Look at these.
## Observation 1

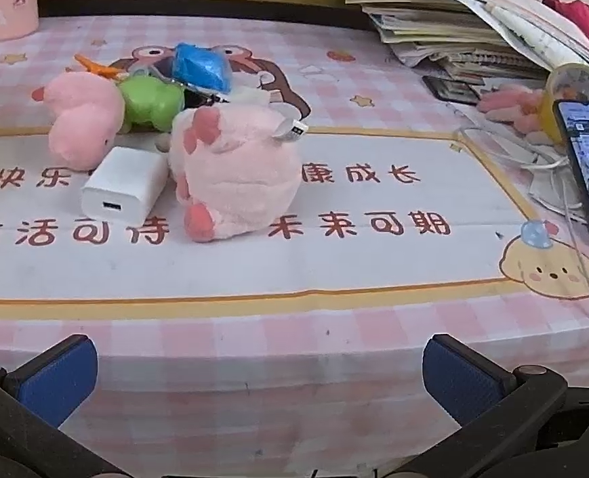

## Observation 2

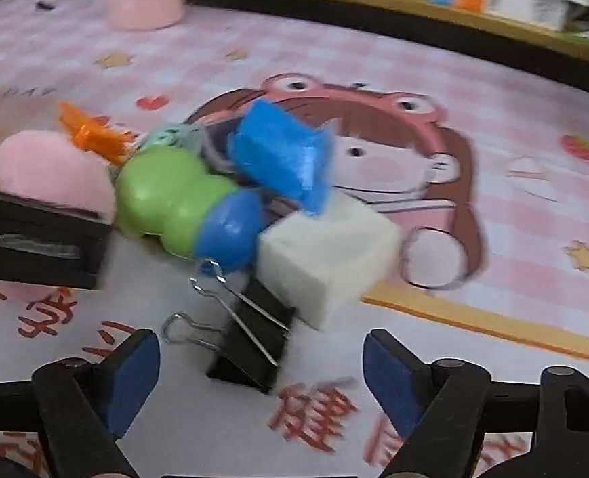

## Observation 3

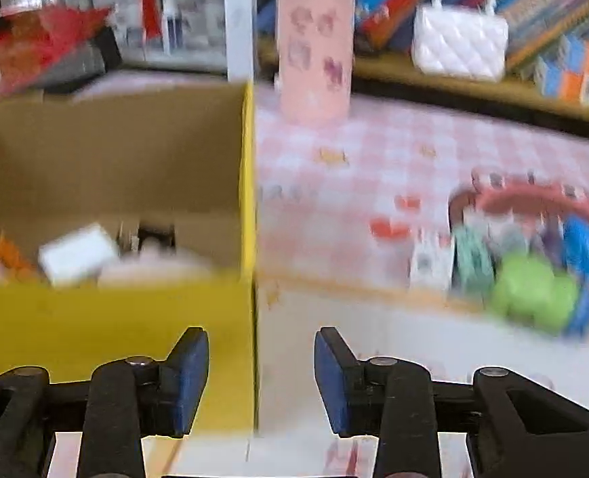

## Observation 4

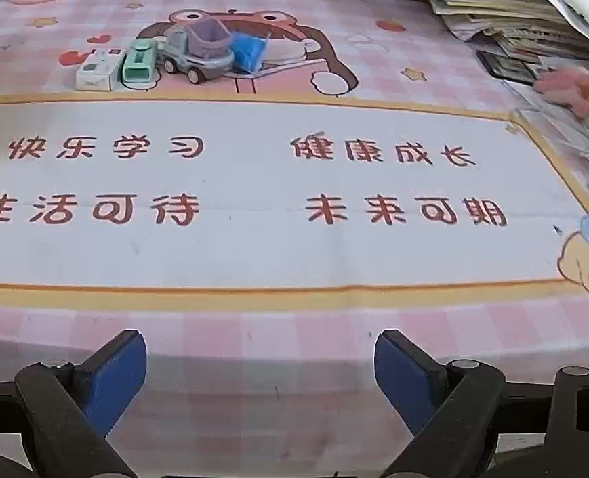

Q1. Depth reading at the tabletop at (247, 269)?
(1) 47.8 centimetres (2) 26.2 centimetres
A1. 2

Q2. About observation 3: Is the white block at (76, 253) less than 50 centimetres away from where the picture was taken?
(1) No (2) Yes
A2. 2

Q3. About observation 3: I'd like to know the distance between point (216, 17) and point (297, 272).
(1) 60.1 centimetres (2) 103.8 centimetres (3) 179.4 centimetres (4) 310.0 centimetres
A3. 1

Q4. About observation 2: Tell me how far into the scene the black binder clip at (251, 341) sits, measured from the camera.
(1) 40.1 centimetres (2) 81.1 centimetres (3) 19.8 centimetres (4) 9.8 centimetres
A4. 3

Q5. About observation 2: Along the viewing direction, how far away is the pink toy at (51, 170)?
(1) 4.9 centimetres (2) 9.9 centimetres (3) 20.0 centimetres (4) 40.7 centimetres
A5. 3

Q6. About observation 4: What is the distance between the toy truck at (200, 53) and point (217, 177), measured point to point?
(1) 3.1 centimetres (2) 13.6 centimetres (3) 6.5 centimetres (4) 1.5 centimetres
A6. 2

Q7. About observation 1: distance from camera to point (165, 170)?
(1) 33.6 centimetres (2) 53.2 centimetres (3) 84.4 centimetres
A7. 1

